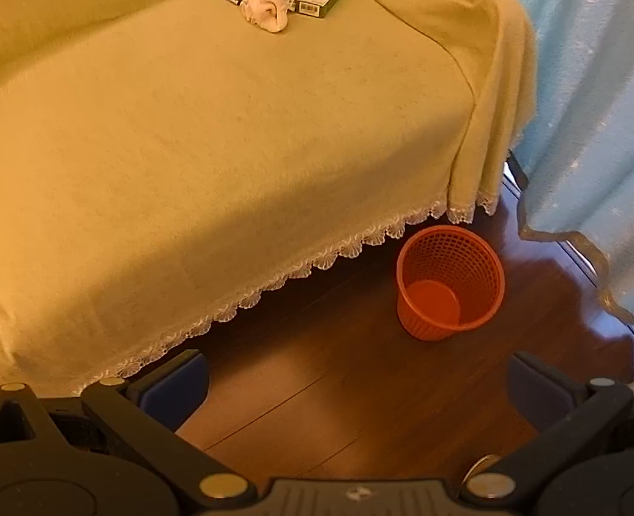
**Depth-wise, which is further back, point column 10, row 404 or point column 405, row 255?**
point column 405, row 255

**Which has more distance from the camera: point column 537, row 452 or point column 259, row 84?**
point column 259, row 84

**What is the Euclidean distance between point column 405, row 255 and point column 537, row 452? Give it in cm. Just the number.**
82.9

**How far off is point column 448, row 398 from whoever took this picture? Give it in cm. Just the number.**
91.8

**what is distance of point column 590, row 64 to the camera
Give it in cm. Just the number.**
71.3

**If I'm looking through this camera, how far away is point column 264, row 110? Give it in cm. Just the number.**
68.7

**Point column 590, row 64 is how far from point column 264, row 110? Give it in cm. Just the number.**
62.2

